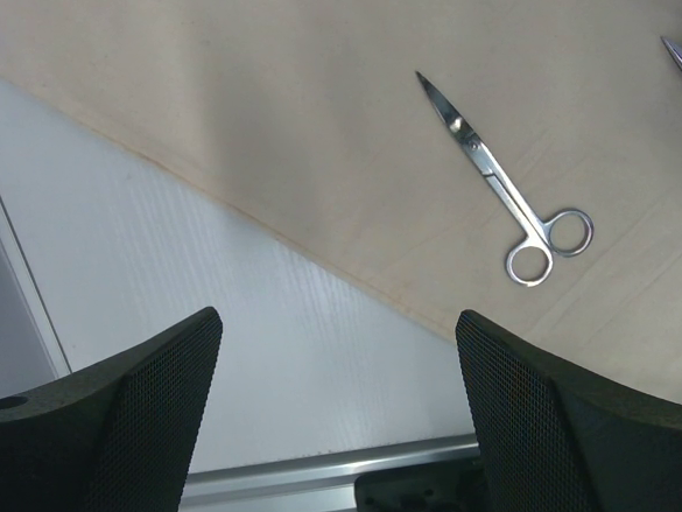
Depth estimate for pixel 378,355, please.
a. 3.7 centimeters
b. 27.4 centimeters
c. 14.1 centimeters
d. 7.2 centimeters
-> b
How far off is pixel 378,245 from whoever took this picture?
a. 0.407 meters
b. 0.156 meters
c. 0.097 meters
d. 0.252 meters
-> d
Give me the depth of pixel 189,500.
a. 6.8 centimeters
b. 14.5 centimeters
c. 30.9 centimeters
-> c
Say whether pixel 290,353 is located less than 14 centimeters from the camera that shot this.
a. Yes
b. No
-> b
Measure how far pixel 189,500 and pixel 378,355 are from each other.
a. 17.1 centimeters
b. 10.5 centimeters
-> a
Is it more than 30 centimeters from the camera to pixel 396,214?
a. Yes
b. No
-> b
